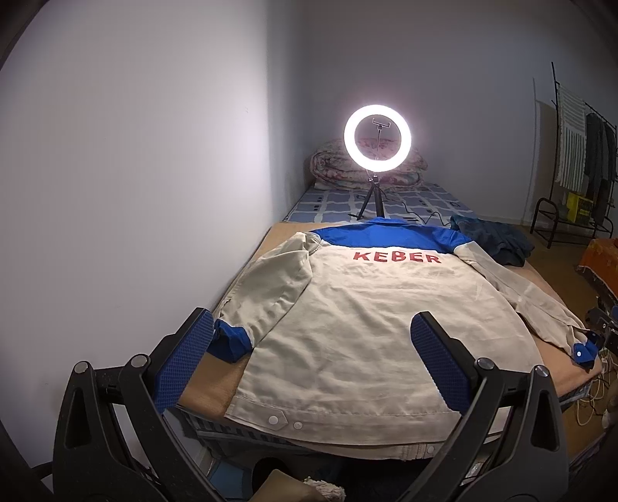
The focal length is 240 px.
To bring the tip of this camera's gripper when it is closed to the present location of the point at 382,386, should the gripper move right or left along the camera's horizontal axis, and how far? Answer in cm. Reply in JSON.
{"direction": "right", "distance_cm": 11.6}

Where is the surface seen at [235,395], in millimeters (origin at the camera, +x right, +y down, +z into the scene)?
(-117, 237, 303)

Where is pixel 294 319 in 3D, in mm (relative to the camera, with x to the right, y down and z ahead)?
(-32, 151, 461)

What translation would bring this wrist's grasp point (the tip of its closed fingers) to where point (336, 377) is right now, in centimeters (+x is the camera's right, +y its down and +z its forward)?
(4.4, 18.1, 20.7)

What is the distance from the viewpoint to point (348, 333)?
1.401ft

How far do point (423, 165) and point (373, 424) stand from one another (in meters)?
1.442

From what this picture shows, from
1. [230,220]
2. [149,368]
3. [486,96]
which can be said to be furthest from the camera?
[486,96]

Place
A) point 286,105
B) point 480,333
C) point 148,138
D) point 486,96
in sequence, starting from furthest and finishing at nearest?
point 486,96 → point 286,105 → point 480,333 → point 148,138

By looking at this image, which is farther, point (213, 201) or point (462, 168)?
point (462, 168)

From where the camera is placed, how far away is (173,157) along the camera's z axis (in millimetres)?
331

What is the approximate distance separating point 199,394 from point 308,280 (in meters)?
0.359

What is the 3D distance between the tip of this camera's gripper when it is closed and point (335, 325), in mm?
345

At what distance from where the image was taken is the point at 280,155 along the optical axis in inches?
35.05

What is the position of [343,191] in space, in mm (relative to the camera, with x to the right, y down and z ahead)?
(201, -311, 1358)

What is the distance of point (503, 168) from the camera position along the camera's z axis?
1.576m

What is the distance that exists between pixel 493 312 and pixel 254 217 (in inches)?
28.03

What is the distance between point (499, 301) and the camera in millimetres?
426

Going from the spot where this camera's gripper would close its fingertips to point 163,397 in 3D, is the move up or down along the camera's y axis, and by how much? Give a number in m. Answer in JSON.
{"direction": "down", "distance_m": 0.021}

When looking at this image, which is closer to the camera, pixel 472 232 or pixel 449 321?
pixel 449 321

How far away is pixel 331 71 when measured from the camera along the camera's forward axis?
1410mm

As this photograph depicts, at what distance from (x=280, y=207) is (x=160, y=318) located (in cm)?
69.9

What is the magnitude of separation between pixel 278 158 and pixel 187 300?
0.661 metres

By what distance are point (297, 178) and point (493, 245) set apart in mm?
958

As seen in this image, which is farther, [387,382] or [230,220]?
[230,220]

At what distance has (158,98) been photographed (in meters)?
0.259

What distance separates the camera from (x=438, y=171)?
1.683m

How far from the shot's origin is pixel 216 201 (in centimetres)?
48.9
